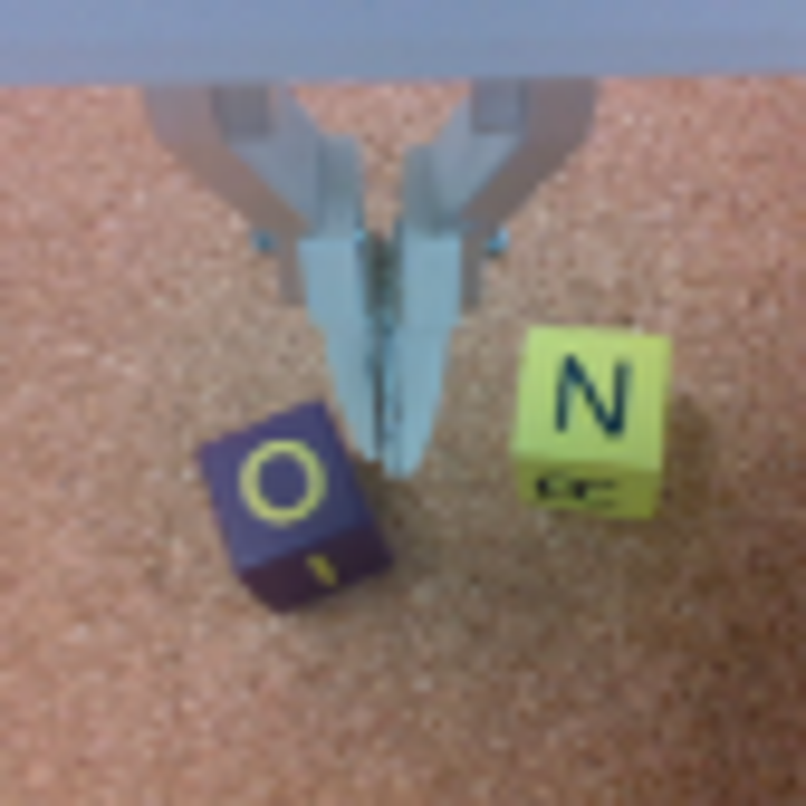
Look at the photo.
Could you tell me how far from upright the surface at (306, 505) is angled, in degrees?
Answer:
90 degrees
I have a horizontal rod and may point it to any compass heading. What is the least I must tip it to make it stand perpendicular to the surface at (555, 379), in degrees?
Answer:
88 degrees
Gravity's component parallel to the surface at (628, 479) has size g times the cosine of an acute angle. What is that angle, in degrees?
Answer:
3 degrees
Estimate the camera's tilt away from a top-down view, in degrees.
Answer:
27 degrees
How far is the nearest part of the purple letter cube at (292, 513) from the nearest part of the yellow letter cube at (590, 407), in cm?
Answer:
3.3 centimetres
